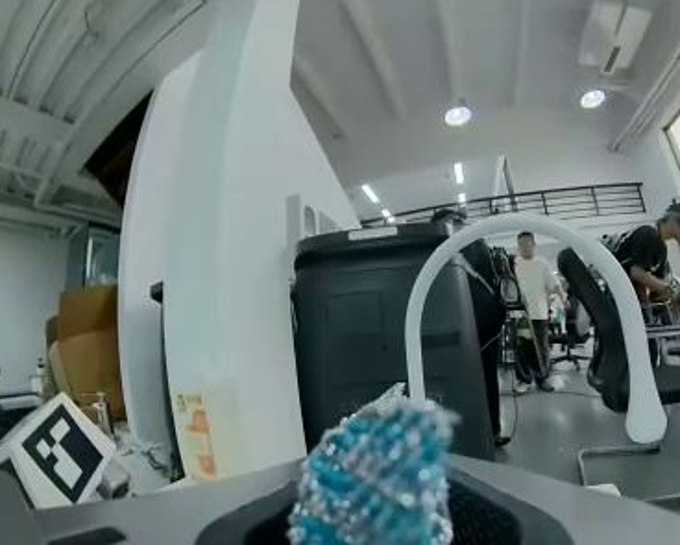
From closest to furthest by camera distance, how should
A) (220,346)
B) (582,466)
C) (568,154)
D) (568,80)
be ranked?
(220,346) < (582,466) < (568,80) < (568,154)

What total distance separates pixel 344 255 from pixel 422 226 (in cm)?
22.9

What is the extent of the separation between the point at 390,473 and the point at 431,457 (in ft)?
0.041

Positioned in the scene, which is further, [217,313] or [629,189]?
[629,189]

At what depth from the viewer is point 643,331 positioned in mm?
121

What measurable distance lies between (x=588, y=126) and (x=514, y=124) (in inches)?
60.38

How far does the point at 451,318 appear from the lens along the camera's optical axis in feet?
2.315

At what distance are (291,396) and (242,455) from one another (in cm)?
27.5

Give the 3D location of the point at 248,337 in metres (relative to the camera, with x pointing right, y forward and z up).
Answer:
(-0.200, 0.591, -0.134)

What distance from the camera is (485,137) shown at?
4863mm

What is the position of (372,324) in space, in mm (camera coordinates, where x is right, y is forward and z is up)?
(85, 734, -138)

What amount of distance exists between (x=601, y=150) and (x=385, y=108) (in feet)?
14.358

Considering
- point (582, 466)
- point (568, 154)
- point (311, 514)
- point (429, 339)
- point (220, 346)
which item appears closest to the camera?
point (311, 514)

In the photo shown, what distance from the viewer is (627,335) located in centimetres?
12.8

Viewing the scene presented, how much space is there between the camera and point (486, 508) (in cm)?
5.2

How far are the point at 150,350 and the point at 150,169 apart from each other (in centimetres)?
94.0

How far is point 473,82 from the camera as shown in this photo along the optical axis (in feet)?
13.349

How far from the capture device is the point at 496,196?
16.700 feet

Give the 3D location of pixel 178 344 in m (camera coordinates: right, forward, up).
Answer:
(-0.367, 0.588, -0.149)

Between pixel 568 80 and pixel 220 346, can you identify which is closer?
pixel 220 346

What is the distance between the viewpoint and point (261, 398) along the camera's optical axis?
1.891 feet

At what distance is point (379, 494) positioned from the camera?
0.056 m

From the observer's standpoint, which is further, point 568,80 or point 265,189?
point 568,80
